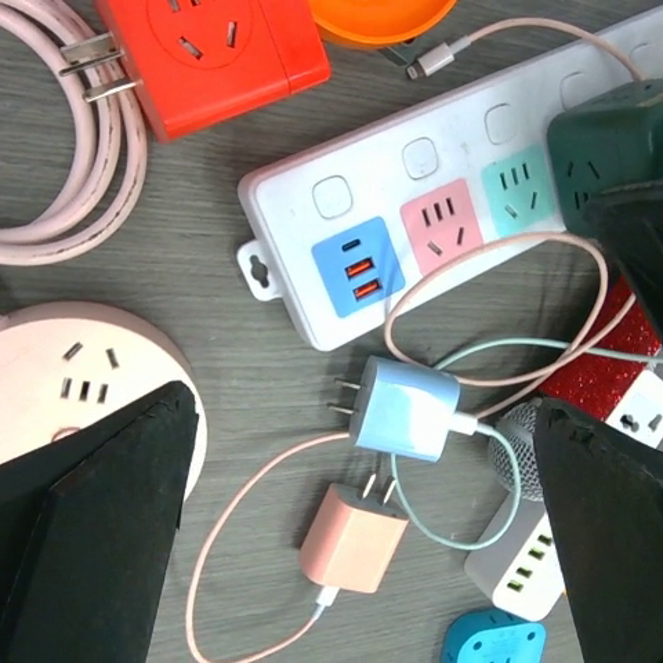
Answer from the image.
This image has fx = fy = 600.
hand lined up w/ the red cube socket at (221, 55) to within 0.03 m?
No

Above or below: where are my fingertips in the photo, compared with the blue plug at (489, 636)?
Above

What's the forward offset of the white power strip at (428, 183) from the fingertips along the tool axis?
0.130 m

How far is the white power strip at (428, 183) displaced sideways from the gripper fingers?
0.025 m to the right

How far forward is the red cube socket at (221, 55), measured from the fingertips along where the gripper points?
0.103 m

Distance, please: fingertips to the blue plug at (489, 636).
0.274 m

